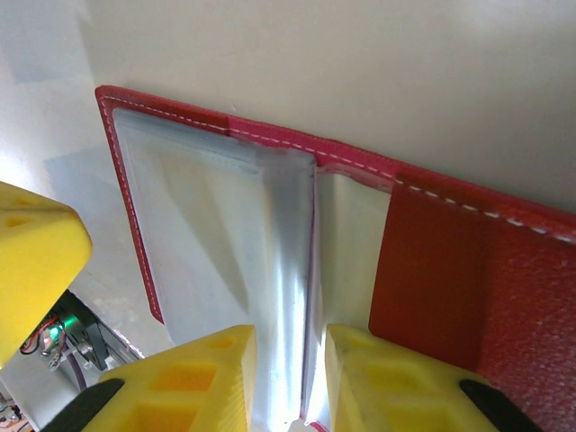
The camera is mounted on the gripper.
[INFO] distance from camera to the surface at 198,285 (cm): 11.0
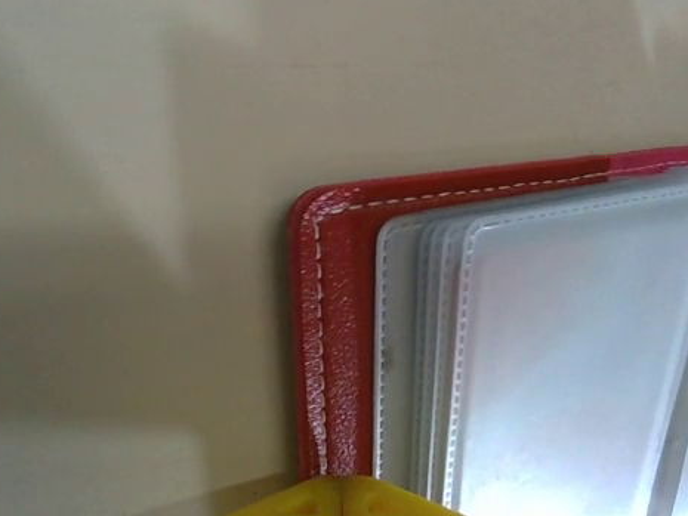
[INFO] distance from camera to the surface at 382,192 (cm): 8.2
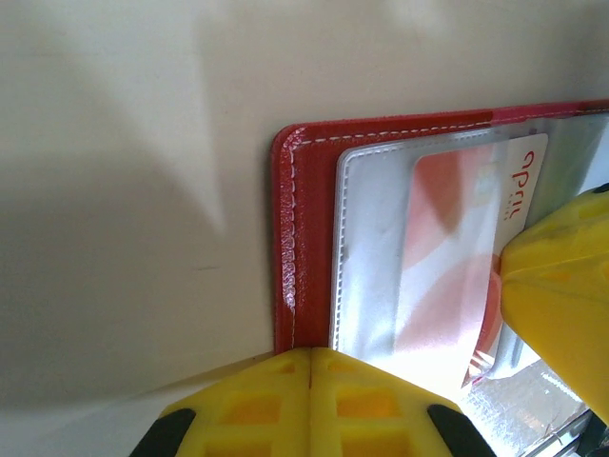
[INFO] distance from camera to the surface at 47,320 (cm): 6.1
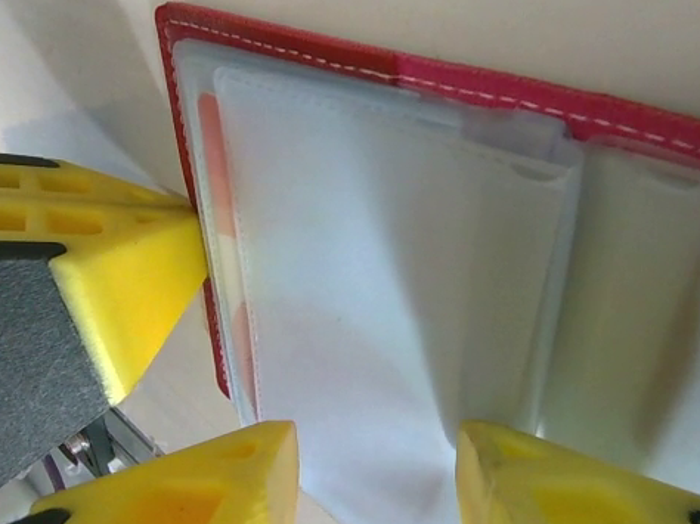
[INFO] distance from camera to the surface at 273,427 (cm): 8.7
